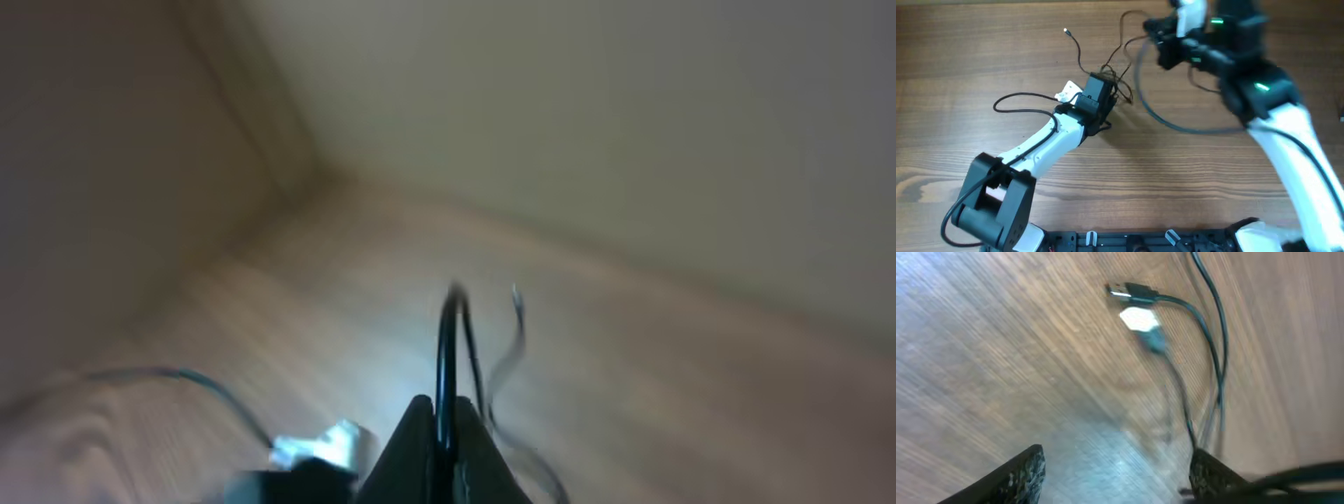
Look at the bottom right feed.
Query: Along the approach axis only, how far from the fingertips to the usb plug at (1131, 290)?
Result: 9 cm
